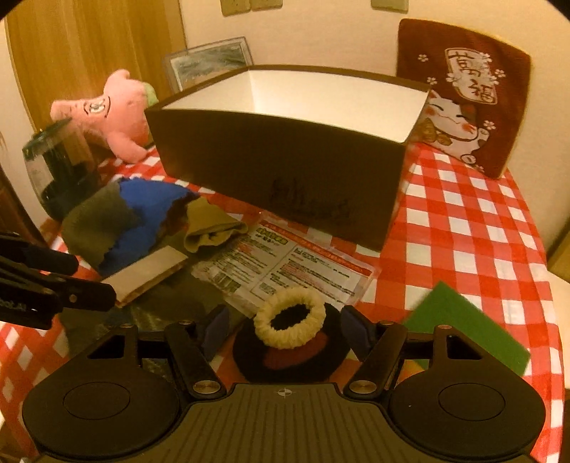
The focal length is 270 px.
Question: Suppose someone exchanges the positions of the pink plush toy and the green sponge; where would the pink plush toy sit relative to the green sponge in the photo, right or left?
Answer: right

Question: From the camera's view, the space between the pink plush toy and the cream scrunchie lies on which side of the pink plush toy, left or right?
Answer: right

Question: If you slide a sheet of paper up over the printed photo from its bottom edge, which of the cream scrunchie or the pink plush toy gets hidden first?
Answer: the cream scrunchie

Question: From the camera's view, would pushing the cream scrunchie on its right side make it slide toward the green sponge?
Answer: no

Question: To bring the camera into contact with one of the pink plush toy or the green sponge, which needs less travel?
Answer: the green sponge

